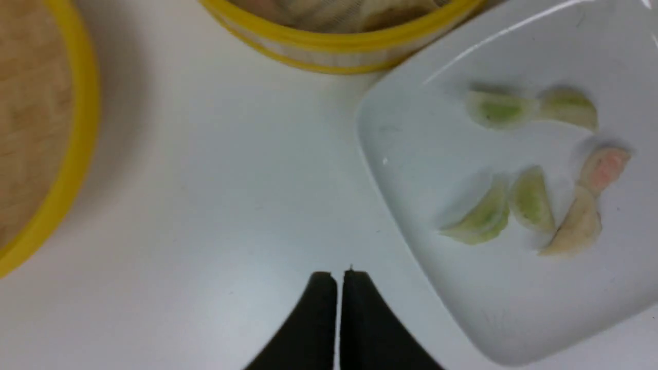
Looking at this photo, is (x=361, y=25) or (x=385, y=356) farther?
(x=361, y=25)

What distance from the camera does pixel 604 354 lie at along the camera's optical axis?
0.350 metres

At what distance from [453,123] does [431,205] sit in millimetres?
61

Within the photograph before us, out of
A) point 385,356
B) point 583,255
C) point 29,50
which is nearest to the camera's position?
point 385,356

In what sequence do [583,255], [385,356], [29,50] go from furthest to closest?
1. [583,255]
2. [29,50]
3. [385,356]

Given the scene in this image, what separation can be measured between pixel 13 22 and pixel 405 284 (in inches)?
12.66

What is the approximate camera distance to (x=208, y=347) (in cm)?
35.6

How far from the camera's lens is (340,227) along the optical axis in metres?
0.348

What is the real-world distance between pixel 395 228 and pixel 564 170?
0.127m

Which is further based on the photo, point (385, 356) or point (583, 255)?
point (583, 255)

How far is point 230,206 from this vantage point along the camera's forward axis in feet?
1.141

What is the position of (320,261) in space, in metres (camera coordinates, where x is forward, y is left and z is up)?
(0.350, 0.008, -0.053)

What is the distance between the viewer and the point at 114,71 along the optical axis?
1.114 feet

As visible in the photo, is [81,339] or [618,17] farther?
[81,339]

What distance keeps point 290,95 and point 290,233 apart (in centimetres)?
10.2

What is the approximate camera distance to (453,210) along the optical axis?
0.339m

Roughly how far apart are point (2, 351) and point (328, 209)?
0.906 ft

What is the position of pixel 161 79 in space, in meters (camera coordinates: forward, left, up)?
(0.340, 0.123, 0.081)

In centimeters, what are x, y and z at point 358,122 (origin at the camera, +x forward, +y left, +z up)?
(31.8, -1.9, 4.7)

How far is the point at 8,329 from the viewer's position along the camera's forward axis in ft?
1.173

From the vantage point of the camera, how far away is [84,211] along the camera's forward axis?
35.0cm

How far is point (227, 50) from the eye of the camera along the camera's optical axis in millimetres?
337

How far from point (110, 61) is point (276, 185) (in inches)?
5.88
